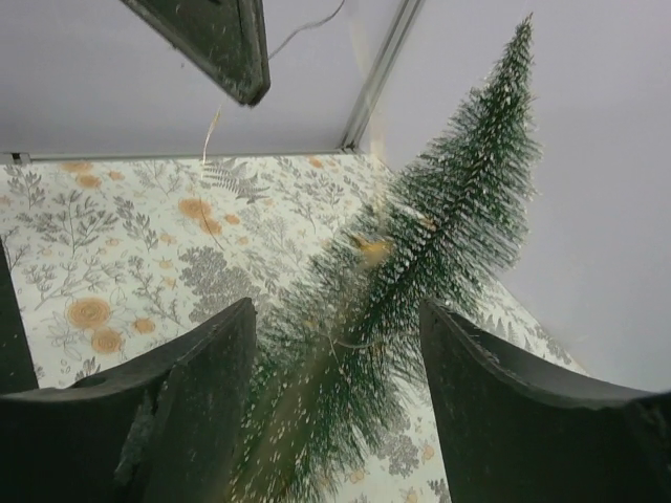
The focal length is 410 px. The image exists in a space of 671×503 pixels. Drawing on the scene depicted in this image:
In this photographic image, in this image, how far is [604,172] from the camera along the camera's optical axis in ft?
2.007

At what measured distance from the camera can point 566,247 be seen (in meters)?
0.673

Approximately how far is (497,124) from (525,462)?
0.646ft

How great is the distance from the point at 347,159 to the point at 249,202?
308mm

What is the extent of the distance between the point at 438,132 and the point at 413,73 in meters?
0.135

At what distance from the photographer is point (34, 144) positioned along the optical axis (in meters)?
0.600

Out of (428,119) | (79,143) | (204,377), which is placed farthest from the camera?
(428,119)

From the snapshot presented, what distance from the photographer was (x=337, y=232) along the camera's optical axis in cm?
69.0

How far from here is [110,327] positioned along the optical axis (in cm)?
42.4

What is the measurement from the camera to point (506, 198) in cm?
23.3

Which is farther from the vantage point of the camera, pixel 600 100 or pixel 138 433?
pixel 600 100

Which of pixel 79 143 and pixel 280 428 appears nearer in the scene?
pixel 280 428

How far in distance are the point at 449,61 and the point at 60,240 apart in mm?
700

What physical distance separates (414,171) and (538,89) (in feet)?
1.812

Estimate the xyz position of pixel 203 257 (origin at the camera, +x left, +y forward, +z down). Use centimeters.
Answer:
(17.8, 53.9, 0.2)

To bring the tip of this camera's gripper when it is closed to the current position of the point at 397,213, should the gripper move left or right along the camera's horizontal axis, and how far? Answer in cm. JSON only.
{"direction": "right", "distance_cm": 3.6}

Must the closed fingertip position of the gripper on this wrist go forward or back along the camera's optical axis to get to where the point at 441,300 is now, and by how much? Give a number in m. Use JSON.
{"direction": "forward", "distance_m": 0.098}

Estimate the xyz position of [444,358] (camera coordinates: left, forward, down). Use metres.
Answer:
(-0.029, 0.115, 0.029)

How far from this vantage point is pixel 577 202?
648 millimetres

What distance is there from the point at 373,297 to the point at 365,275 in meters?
0.014

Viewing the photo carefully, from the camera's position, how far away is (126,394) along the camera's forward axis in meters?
0.065

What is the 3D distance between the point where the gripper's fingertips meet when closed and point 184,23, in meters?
0.119

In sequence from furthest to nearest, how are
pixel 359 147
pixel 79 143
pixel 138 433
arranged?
pixel 359 147, pixel 79 143, pixel 138 433

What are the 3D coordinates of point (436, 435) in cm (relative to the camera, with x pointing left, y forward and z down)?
(-11.5, 48.3, 21.2)

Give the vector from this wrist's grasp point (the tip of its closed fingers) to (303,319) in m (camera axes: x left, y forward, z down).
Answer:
(0.022, 0.118, 0.022)

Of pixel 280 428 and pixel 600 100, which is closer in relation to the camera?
pixel 280 428

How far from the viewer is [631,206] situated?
59.5cm
